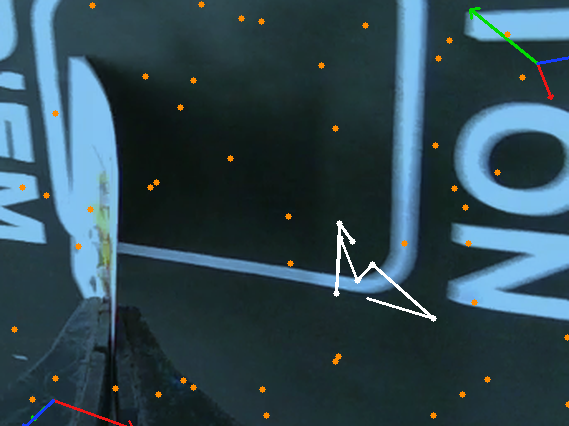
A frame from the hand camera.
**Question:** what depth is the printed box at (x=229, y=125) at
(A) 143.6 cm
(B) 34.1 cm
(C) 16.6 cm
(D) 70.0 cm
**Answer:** C

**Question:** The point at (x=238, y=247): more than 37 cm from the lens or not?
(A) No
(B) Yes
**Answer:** A

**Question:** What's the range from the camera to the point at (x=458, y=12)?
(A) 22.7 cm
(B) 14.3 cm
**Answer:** B

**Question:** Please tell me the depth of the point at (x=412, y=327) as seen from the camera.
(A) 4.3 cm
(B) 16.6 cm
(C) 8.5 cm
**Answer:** B

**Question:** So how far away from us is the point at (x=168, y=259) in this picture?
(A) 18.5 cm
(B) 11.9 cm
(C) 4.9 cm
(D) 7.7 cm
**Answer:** A

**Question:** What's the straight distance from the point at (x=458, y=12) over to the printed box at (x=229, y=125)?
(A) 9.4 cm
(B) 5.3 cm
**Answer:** B

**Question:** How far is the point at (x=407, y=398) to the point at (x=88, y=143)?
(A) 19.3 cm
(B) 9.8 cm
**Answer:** B

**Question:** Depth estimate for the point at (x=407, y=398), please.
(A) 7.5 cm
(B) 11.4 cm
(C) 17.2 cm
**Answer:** C

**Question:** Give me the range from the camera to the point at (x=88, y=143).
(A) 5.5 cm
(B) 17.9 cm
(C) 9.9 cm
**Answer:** B

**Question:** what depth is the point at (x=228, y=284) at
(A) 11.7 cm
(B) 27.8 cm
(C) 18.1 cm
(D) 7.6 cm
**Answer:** C

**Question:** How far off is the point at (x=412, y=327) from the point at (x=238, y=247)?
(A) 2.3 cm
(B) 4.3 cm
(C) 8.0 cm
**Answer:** B

